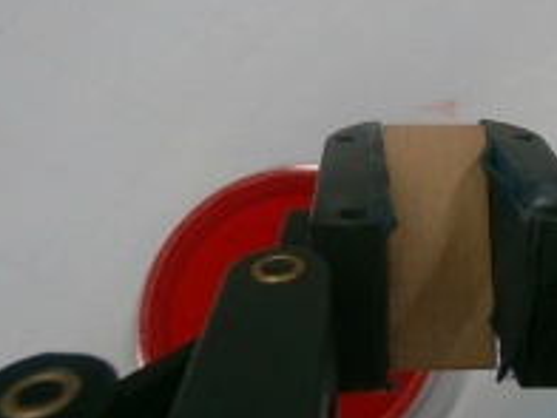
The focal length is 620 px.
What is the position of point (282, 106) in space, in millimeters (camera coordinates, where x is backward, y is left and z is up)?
(-194, -2, 32)

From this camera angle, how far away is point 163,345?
159mm

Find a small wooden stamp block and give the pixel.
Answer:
(439,245)

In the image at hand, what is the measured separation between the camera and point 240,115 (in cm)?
19.7

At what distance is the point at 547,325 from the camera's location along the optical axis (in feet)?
0.255

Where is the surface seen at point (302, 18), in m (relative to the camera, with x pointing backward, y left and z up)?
(-0.206, -0.008, 0.063)

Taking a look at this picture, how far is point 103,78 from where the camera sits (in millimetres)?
214

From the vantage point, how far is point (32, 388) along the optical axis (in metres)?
0.066

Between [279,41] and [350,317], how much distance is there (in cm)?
14.2

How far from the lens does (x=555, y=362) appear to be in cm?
7.9

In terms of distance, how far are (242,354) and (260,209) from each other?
0.105 metres

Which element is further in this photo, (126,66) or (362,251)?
(126,66)

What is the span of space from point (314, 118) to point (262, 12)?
0.045 metres

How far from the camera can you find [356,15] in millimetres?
202

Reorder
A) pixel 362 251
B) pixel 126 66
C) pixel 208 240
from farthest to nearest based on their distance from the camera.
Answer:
1. pixel 126 66
2. pixel 208 240
3. pixel 362 251

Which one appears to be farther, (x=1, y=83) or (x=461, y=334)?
(x=1, y=83)

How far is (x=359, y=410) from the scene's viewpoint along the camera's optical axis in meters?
0.141
